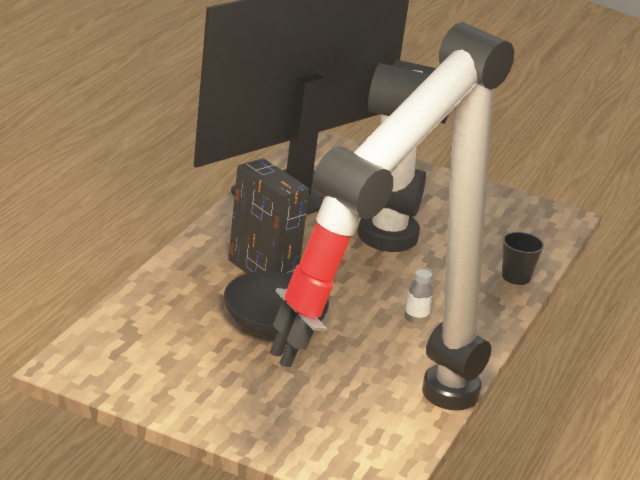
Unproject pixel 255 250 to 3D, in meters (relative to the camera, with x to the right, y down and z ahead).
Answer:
(-0.123, 0.020, 2.986)

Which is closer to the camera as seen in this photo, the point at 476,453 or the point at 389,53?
the point at 389,53

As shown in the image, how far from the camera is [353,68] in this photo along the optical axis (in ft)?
10.744

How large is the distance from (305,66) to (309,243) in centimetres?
99.8

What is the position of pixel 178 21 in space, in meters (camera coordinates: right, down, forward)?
(-0.530, -0.818, 5.864)

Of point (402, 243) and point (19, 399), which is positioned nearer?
point (402, 243)

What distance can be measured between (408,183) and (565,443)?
1.037 m

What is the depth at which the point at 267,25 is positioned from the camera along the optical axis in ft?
9.992

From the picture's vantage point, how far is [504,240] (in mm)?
3092

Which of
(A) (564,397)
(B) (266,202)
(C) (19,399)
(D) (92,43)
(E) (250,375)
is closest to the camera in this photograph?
(E) (250,375)

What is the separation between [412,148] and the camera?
88.68 inches

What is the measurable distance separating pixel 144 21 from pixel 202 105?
9.481 feet

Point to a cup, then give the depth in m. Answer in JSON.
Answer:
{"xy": [520, 257], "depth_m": 3.068}

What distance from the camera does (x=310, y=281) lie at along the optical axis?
2.237m

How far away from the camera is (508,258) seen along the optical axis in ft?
10.122

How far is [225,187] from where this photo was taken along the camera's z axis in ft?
15.662

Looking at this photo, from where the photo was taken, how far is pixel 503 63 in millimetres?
2339

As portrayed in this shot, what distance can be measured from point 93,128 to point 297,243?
86.39 inches

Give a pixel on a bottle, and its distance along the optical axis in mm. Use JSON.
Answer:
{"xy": [419, 298], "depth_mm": 2914}
